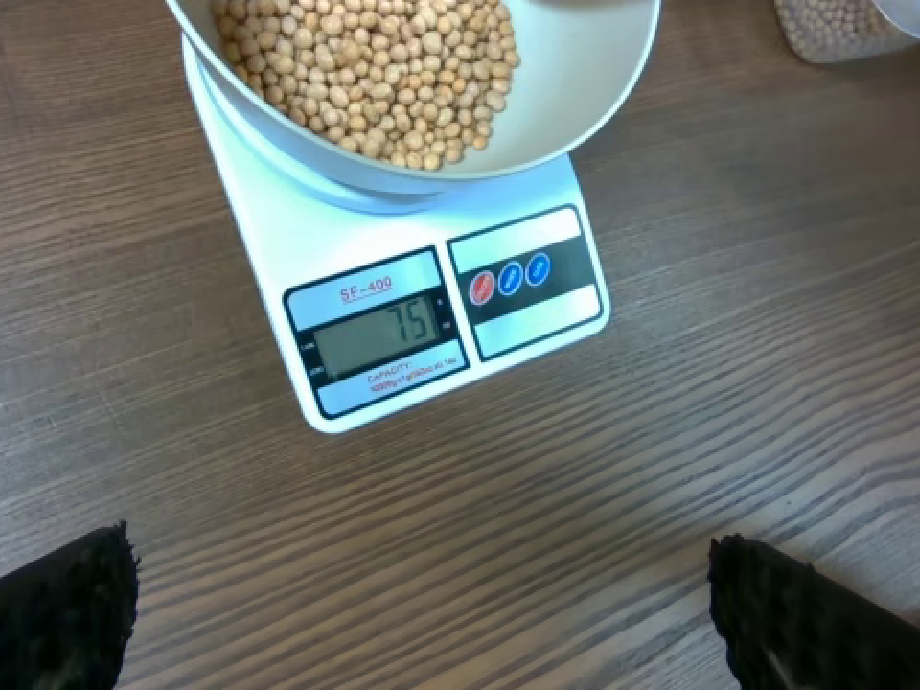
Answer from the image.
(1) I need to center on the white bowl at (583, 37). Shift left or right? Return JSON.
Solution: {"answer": "right"}
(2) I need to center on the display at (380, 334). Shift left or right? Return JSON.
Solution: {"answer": "left"}
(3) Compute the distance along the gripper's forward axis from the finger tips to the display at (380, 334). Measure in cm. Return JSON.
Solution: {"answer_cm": 16.4}
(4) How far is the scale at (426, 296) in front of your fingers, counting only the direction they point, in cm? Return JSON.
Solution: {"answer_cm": 17.6}
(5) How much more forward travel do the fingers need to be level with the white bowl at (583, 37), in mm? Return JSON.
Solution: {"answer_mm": 192}
